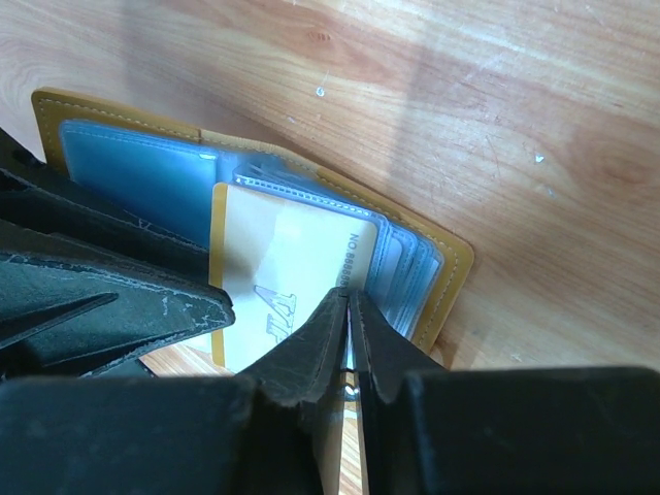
Operator: Looking at this photo, is point x=579, y=94 or point x=140, y=264 farther from where the picture was taken? Return JSON.
Robot: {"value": "point x=140, y=264"}
Operator: Okay, the cream-white credit card @ x=283, y=258 versus point x=262, y=351: which one's closer to the camera? Return JSON.
Robot: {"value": "cream-white credit card @ x=283, y=258"}
Operator: What's the depth to point x=606, y=51? (Unit: centimetres) Return JSON.
Robot: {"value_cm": 8.8}
Operator: What is the depth value of point x=84, y=358? (Unit: centimetres) Return JSON.
Robot: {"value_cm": 15.2}
Operator: Does the gap between the lens and point x=228, y=317 exceed 30 cm? Return JSON.
Robot: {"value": false}
Operator: Point x=393, y=265 — depth? (Unit: centimetres) Return JSON.
Robot: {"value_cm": 13.7}
Operator: What distance is there between the cream-white credit card @ x=283, y=258 and point x=140, y=264? (Unit: centimetres) Return JSON.
Robot: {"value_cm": 4.4}
